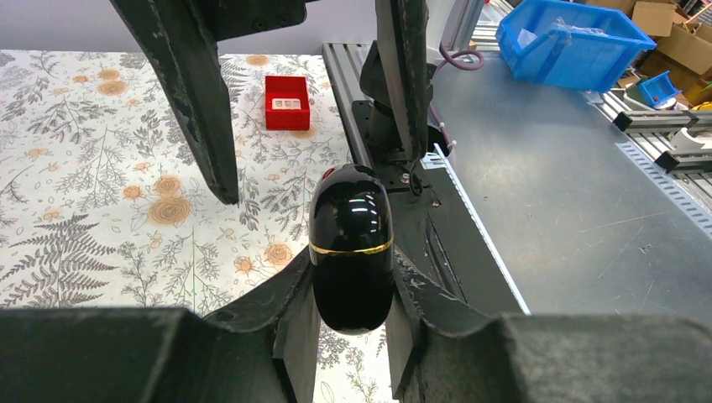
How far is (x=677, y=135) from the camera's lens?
25.88 inches

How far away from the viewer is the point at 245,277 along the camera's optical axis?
37.6cm

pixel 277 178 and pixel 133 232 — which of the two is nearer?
pixel 133 232

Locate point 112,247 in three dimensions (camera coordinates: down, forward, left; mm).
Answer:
(44, 379, 260)

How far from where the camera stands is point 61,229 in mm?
384

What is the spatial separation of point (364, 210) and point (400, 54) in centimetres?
4.5

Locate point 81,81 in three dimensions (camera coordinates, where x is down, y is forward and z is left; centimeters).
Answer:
(-19.3, 55.4, 42.9)

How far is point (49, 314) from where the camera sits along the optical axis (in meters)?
0.04

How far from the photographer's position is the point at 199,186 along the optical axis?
0.45 m

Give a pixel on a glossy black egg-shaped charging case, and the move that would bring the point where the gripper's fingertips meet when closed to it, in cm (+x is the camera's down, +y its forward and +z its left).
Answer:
(351,243), offset (-0.9, -6.0, -0.1)

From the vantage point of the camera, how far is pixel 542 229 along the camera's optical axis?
0.47m

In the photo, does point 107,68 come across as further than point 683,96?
No

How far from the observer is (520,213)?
1.599 feet

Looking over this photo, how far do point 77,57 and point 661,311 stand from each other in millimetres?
913

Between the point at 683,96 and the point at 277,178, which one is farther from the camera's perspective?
the point at 683,96

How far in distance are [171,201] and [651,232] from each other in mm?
636

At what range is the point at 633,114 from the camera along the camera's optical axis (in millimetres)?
663

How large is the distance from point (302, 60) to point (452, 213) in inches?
16.73
